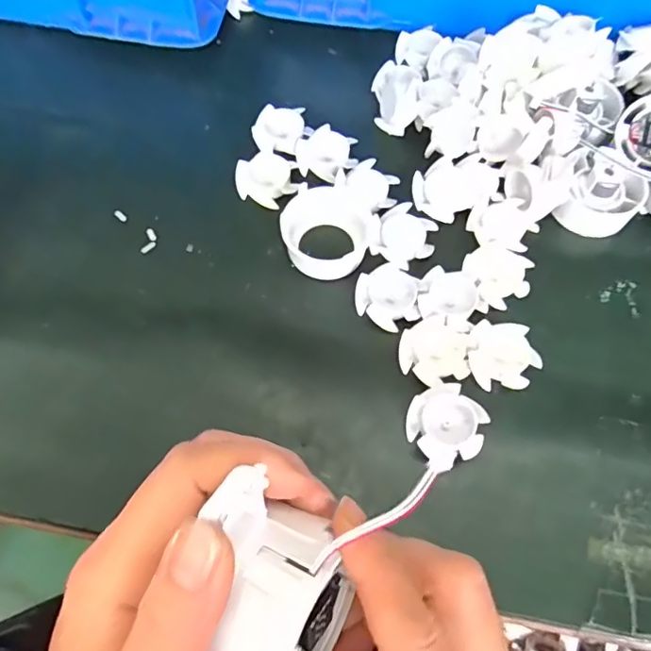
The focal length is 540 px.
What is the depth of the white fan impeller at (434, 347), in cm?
30.8
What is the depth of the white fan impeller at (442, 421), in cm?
28.7
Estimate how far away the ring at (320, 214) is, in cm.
33.2
